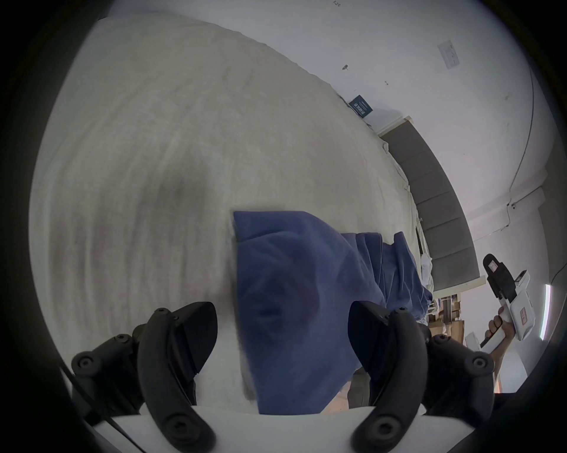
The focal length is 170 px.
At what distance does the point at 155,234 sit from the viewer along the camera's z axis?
0.086m

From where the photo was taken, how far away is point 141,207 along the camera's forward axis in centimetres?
8.3

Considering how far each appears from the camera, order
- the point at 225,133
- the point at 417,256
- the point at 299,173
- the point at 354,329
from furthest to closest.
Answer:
the point at 417,256 → the point at 299,173 → the point at 225,133 → the point at 354,329

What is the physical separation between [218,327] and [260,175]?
0.136 meters

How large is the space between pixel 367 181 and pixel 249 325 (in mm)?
407

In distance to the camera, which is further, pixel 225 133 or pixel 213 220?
pixel 225 133

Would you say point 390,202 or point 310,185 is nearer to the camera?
point 310,185

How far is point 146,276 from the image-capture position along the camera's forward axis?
75mm

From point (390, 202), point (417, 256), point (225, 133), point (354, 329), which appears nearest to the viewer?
point (354, 329)

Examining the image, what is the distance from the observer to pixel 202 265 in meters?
0.100

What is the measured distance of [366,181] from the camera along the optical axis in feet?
1.231

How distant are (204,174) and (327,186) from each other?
176 mm

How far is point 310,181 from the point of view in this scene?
0.696 feet

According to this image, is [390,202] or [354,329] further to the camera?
[390,202]

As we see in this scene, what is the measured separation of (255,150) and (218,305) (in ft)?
0.494

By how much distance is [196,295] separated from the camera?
91 millimetres

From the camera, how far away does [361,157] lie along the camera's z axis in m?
0.416

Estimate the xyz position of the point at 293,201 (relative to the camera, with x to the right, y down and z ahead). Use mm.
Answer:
(11, -27, 178)

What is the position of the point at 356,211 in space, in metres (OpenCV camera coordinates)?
(0.127, -0.027, 0.276)

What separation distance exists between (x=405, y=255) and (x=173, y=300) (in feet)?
1.104

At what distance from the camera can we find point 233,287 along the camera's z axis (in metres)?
0.109

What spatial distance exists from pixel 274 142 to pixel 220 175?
0.095 meters

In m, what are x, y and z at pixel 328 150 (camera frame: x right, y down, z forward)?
(0.084, -0.144, 0.287)
